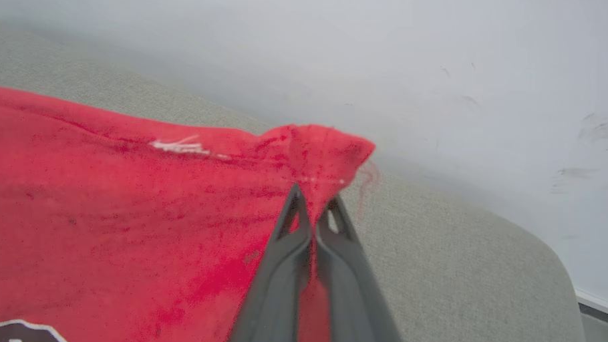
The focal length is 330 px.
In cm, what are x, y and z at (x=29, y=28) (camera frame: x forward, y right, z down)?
(66.9, -57.4, -29.8)

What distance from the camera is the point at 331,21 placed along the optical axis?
1.499ft

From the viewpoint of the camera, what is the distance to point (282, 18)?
1.567 feet

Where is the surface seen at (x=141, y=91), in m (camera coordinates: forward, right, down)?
(0.454, -0.226, -0.110)

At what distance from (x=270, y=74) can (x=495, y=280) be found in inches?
17.36

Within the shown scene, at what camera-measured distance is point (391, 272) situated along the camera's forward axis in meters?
0.344

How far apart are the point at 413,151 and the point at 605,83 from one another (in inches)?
10.63

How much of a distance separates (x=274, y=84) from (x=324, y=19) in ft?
0.490

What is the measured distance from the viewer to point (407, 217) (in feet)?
1.311

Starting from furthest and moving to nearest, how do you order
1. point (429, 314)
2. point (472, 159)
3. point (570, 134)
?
1. point (472, 159)
2. point (570, 134)
3. point (429, 314)

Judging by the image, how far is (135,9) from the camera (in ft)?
1.800

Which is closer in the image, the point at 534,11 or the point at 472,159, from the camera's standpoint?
the point at 534,11

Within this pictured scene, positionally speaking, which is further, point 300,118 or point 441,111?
point 300,118

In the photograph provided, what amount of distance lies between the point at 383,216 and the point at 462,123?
0.731ft

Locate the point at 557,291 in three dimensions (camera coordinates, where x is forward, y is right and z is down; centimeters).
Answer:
(38.7, 31.2, 14.9)

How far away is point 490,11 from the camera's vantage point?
38.2 cm

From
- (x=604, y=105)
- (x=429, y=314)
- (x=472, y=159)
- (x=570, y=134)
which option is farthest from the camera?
(x=472, y=159)

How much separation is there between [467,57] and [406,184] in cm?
18.7

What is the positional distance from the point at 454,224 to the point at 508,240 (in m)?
0.079

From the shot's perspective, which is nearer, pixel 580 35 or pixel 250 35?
pixel 580 35

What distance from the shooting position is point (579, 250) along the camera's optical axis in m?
0.600

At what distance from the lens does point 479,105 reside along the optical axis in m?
0.468

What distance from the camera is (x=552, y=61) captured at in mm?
395
